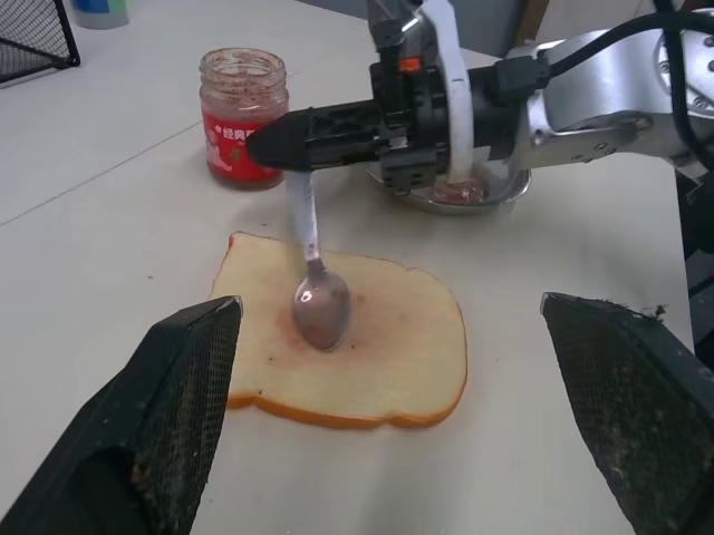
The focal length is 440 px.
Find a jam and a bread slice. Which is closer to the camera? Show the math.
Jam: at (242, 117), depth ≈ 27.1 cm
Bread slice: at (368, 340), depth ≈ 21.3 cm
Compare the depths: 21.3 < 27.1
Answer: bread slice
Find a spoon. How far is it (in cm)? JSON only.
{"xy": [315, 284], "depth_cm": 21.4}
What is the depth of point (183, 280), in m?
0.238
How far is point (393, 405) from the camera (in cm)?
19.1
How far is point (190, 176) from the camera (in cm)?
30.7
